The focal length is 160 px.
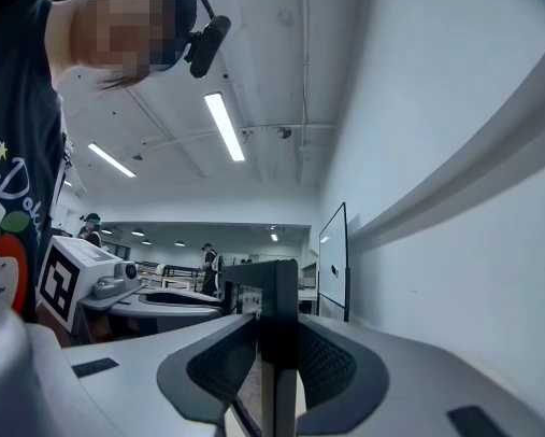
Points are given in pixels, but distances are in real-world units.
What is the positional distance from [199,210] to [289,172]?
84.25 inches

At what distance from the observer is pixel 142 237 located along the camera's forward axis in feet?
14.52

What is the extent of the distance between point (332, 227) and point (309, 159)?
157.0cm

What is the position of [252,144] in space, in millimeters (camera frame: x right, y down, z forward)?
(-347, -1258, 2622)

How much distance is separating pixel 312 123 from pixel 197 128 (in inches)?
73.18

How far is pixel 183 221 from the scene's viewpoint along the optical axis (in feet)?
11.05

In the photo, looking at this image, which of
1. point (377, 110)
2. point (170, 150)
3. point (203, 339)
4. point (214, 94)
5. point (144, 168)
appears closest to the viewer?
point (203, 339)

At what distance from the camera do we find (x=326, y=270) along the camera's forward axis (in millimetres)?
1774

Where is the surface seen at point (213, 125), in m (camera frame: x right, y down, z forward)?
(-0.959, -1.531, 2.375)

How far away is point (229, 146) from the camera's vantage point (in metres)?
2.21

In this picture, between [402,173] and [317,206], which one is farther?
[317,206]

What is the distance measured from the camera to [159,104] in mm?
1906

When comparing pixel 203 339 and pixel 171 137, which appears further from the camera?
pixel 171 137

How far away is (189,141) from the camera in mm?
2659

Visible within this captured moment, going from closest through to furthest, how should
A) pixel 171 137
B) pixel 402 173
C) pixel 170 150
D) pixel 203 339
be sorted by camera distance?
pixel 203 339 < pixel 402 173 < pixel 171 137 < pixel 170 150

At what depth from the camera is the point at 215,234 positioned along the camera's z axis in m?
4.46

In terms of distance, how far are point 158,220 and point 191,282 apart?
1.71 m

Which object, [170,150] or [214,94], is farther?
[170,150]

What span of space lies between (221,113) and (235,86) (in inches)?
17.42

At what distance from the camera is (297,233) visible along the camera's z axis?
4613 mm

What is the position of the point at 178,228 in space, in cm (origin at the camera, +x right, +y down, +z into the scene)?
(-280.1, 27.2, 441.7)

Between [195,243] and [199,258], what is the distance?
1.500 feet

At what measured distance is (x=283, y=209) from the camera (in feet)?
10.97
